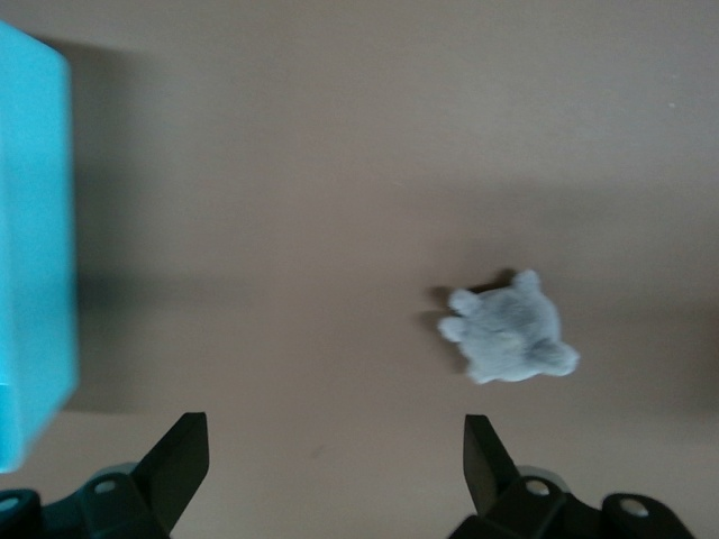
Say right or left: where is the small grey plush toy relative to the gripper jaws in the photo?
Right.

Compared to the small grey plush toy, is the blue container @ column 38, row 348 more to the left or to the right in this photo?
Left.

